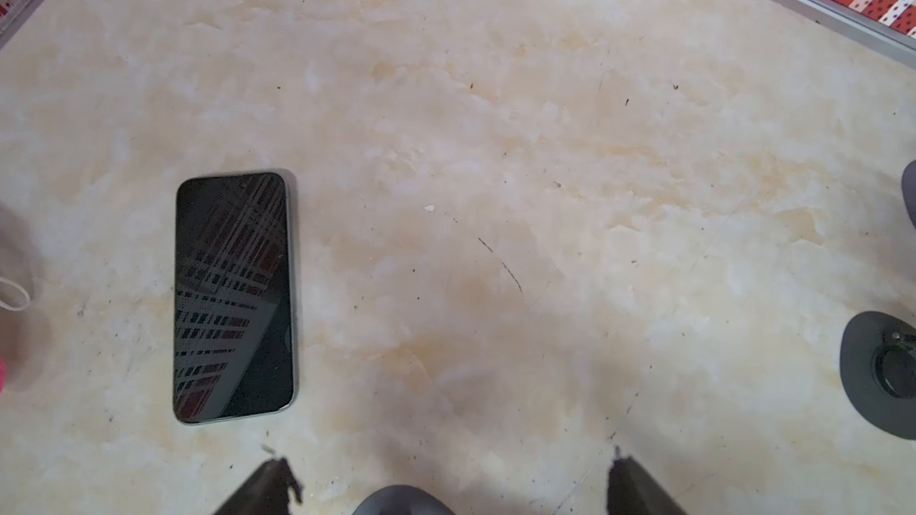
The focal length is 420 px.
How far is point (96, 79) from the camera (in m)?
0.30
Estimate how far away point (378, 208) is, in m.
0.30
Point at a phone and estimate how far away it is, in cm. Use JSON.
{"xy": [233, 321], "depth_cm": 26.7}
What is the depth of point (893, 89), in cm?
38.5
